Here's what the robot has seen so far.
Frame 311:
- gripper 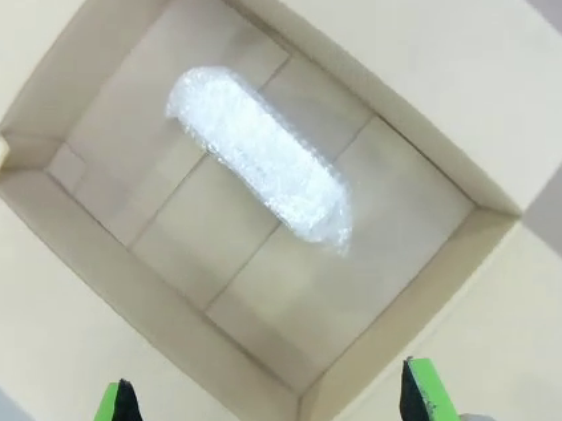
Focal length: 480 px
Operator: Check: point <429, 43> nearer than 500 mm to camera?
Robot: yes
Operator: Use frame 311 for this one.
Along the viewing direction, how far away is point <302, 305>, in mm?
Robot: 435 mm
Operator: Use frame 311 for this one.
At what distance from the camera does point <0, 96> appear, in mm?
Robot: 340 mm
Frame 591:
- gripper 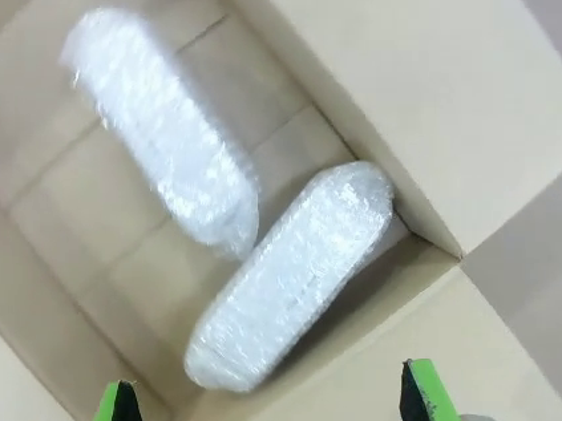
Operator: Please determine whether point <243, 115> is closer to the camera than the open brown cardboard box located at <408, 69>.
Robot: no
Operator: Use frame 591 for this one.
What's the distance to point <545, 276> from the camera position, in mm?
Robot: 373 mm
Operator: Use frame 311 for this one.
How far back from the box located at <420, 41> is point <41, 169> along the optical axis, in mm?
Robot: 140 mm
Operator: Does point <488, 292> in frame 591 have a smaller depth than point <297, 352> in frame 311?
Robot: yes
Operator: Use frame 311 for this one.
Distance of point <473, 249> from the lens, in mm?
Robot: 354 mm
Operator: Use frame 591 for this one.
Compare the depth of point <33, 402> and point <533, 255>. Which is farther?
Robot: point <533, 255>
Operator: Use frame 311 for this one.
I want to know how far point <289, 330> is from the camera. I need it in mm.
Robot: 438 mm
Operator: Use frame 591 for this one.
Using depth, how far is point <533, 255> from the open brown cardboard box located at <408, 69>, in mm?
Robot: 222 mm
